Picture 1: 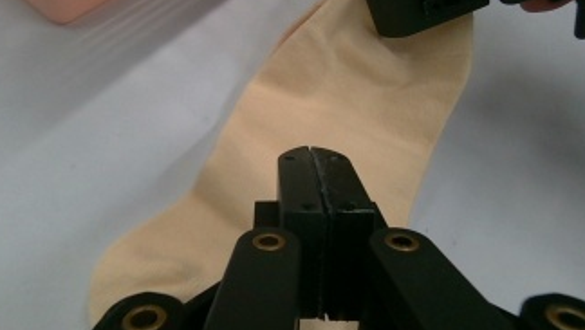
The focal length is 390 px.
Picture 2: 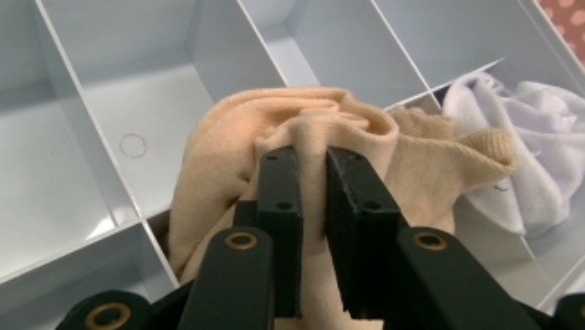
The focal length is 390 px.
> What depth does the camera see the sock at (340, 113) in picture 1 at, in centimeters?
16.5
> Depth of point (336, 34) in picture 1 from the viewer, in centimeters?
15.4
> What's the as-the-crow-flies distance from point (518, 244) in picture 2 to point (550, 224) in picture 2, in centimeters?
1.4
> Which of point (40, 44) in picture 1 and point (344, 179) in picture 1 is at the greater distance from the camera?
point (40, 44) in picture 1
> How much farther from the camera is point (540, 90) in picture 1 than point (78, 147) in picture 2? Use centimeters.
7.8
